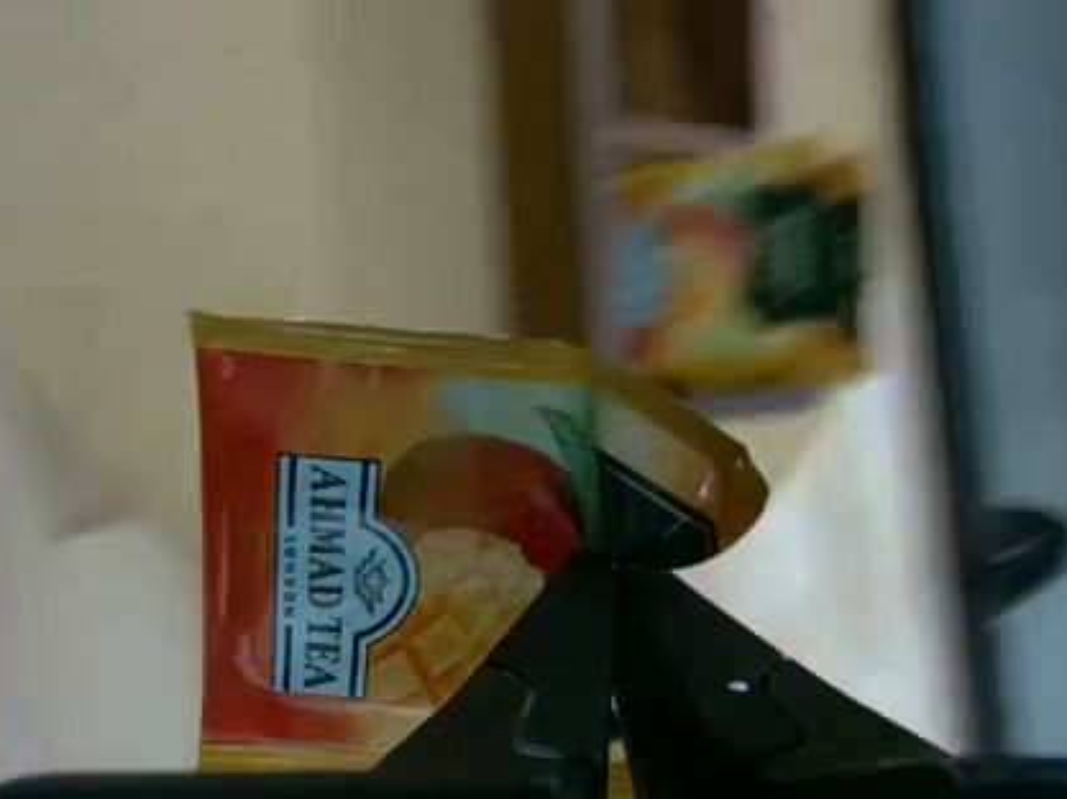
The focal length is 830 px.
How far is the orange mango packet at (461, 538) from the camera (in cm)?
10.4
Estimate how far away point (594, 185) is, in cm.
22.5
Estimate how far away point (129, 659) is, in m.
0.212
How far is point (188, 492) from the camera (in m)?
0.217
